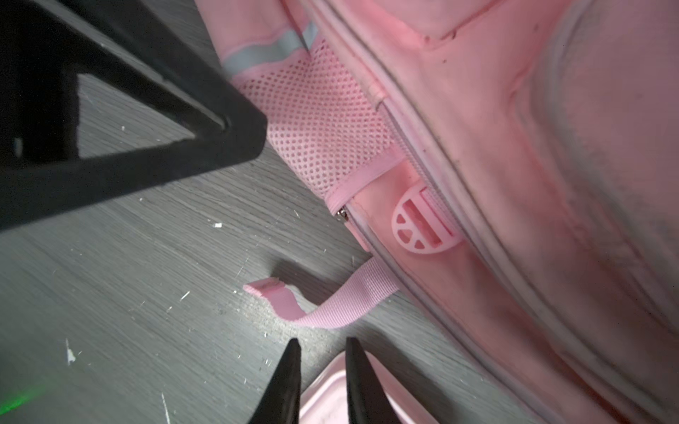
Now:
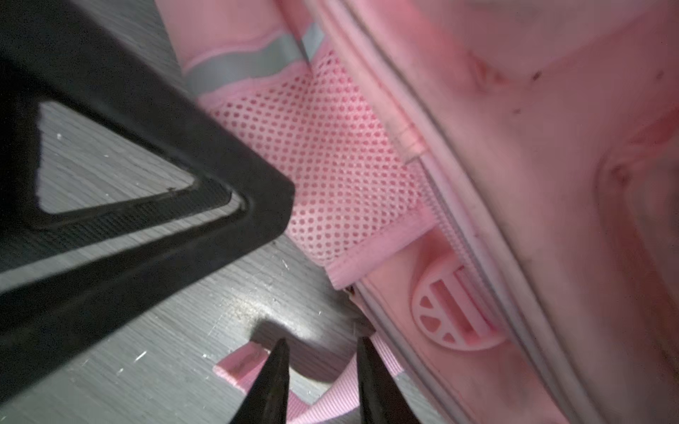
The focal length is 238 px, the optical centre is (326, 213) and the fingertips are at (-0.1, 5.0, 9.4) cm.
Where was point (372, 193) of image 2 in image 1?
[356, 139]
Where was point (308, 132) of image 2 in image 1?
[308, 98]
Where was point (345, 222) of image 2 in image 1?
[336, 159]
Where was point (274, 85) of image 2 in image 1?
[283, 66]
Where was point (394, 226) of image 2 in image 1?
[373, 161]
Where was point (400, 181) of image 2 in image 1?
[376, 129]
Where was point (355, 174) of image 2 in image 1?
[343, 126]
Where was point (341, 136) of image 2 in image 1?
[333, 101]
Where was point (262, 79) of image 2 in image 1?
[274, 63]
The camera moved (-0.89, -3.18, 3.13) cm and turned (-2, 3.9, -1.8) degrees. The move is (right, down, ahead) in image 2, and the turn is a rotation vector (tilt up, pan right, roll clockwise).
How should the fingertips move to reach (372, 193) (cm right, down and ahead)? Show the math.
In image 1: (356, 139)
Lens distortion: small
With the camera's turn undone = (356, 139) rotated by (2, -3.9, 1.8) degrees = (342, 131)
Parallax in y = 131 - 193 = -62 px
Pixels from centre = 131 - 213 = -82 px
Depth = (focal length * move down - pixels from centre * move ahead) / parallax = (238 * (-3.18) - (-82) * 3.13) / (-62) = (-756.84 - (-256.66)) / (-62) = -500.18 / (-62) = 8.1 cm
Right of the camera = (x - centre x) * depth / focal length = (372 - 326) * 8.1 / 238 = 1.6 cm
Down from the camera = (y - centre y) * depth / focal length = (193 - 213) * 8.1 / 238 = -0.7 cm
From the fingertips = (right, down, depth) - fingertips = (1.6, -0.7, 8.1) - (-0.1, 5.0, 9.4) = (1.7, -5.7, -1.3) cm
Would the fingertips close on that exact spot? no
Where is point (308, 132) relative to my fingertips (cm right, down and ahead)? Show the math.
In image 1: (308, 98)
Lens distortion: small, but non-square pixels can throw off triangulation
Estimated depth: about 7.9 cm
Right of the camera: about -0.6 cm
Down from the camera: about -2.5 cm
From the fingertips = (right, down, depth) - fingertips = (-0.6, -2.5, 7.9) - (-0.1, 5.0, 9.4) = (-0.5, -7.5, -1.5) cm
Would the fingertips close on that exact spot? no
